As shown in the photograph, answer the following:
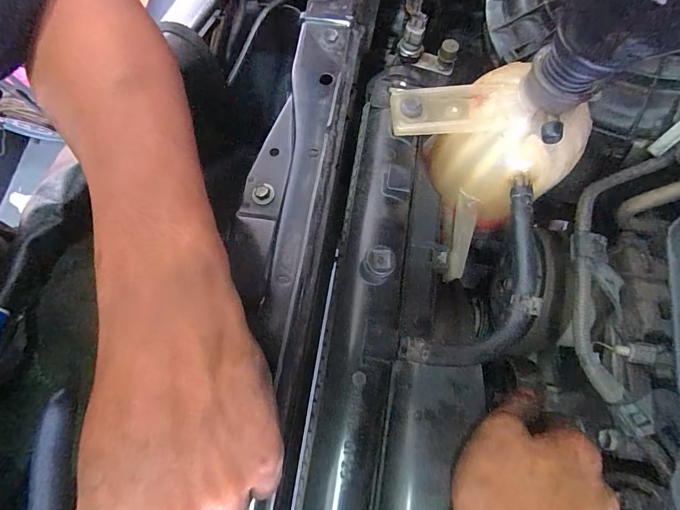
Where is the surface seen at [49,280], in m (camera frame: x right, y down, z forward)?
(-0.191, 0.017, 0.245)

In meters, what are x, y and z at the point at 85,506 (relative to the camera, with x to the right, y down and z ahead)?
(-0.094, 0.093, 0.138)

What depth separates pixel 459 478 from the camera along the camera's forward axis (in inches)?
8.52

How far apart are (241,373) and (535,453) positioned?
0.564 feet

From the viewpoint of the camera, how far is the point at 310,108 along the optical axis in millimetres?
259

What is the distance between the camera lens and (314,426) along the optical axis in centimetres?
25.5

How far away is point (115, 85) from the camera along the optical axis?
0.206 m

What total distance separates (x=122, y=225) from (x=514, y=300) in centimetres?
23.2

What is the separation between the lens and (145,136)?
198mm

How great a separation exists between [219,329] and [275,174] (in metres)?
0.146

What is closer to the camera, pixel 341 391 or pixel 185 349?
pixel 185 349

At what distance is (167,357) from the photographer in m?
0.150

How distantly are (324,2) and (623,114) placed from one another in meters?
0.270

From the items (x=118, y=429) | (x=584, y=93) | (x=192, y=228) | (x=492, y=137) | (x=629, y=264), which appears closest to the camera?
(x=118, y=429)

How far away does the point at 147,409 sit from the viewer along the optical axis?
0.468ft

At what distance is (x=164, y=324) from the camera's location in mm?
152

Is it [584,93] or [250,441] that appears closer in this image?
[250,441]

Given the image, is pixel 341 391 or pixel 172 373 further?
pixel 341 391

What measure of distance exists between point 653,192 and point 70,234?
44.8 cm

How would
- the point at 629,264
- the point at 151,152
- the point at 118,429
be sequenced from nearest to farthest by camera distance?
1. the point at 118,429
2. the point at 151,152
3. the point at 629,264

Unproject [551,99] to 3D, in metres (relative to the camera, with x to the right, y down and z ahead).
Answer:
(0.132, -0.097, 0.232)

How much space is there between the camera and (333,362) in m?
0.264

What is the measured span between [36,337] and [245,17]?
34.0 centimetres
